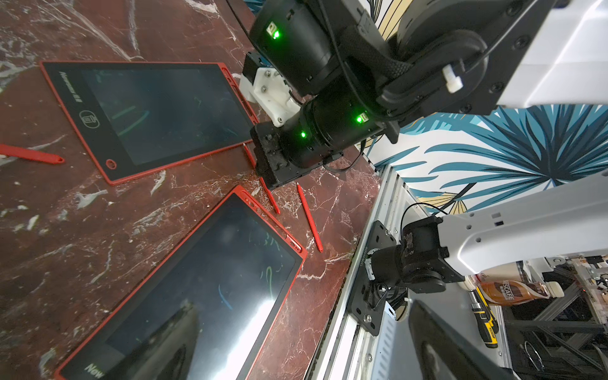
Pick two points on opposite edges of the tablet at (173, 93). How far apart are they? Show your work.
True size ≈ 22.6 cm
Opposite edges: (72, 125), (231, 75)
Size in pixels = sqrt((231 - 72)^2 + (125 - 75)^2) = 167 px
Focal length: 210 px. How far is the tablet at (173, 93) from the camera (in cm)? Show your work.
Depth = focal length * true size / size in pixels = 210 * 22.6 / 167 = 28.4 cm
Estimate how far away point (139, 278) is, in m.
0.209
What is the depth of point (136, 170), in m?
0.238
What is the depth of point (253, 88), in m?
0.252
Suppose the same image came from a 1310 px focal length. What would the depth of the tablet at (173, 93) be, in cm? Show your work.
Depth = focal length * true size / size in pixels = 1310 * 22.6 / 167 = 177.3 cm
